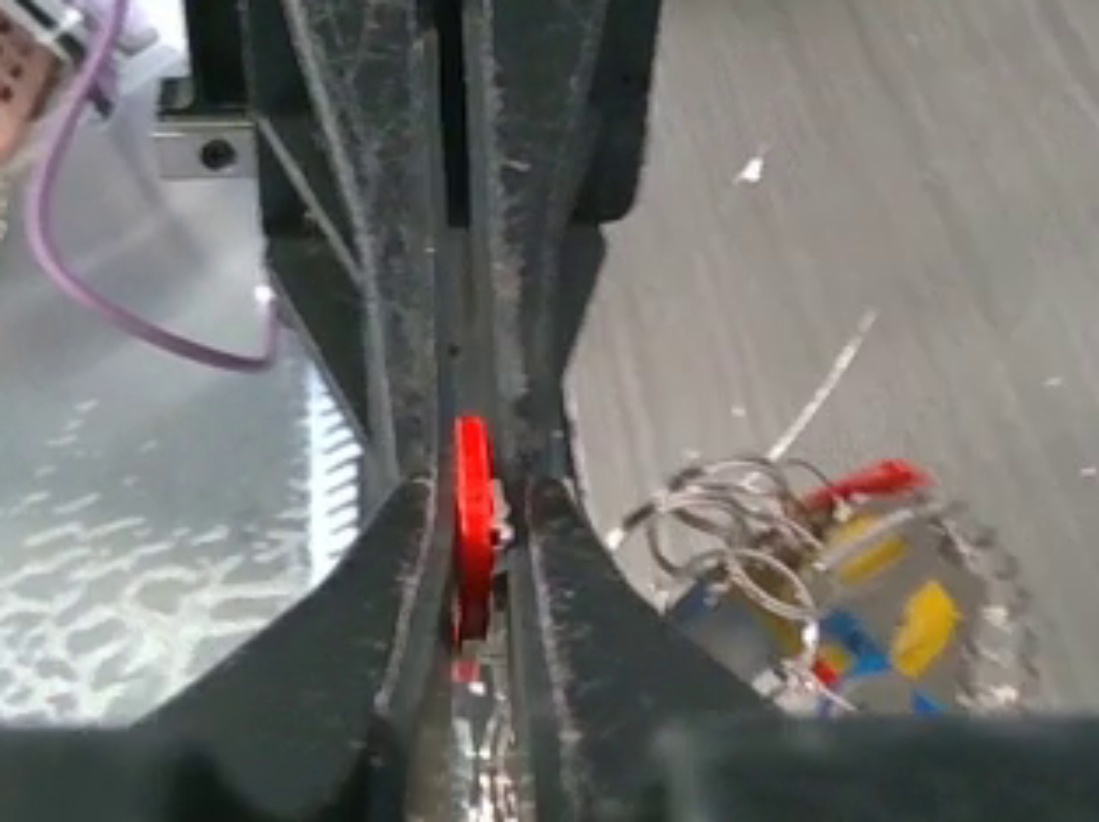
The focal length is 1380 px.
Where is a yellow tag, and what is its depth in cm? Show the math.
Position in the image: (929, 624)
Opposite edges: (904, 676), (946, 592)
Span in pixels = √((946 - 904)² + (676 - 592)²) = 94 px
True span ≈ 2.9 cm
Distance = focal length × true span / span in pixels = 1380 × 2.9 / 94 = 42.6 cm
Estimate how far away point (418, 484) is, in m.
0.135
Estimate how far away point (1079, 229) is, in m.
0.469
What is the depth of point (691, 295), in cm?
55.3
